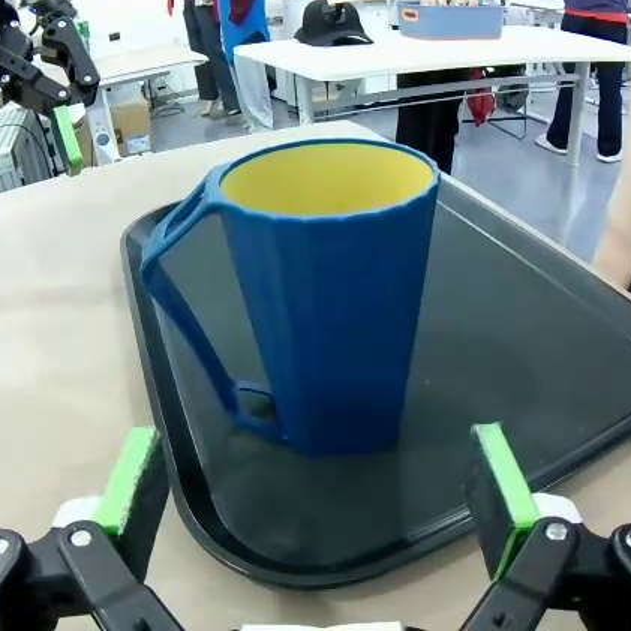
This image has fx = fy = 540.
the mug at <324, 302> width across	10 centimetres
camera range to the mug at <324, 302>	17 centimetres
